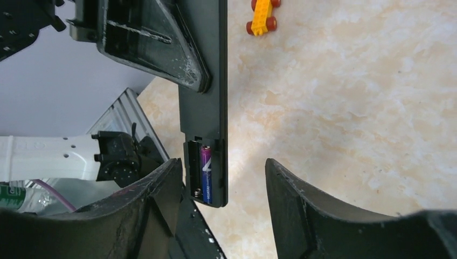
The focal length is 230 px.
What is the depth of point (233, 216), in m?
0.400
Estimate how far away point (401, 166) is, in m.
0.309
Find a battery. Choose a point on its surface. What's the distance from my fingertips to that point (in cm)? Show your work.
Where the fingertips would meet: at (222, 163), depth ≈ 14.9 cm
Battery: at (205, 149), depth ≈ 16.6 cm
Ahead = object depth − fingertip depth = 16.6 − 14.9 = 1.7 cm
Right of the fingertips ≈ -1.2 cm
Down from the fingertips ≈ -0.7 cm
Straight-line distance = √(ahead² + right² + down²) = √(1.7² + (-1.2)² + (-0.7)²) = 2.2 cm
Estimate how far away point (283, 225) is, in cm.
10.6
